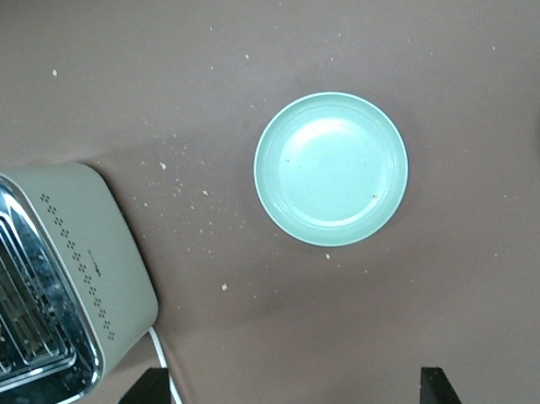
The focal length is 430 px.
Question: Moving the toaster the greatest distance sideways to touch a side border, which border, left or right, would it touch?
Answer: right

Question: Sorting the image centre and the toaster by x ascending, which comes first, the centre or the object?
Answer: the object

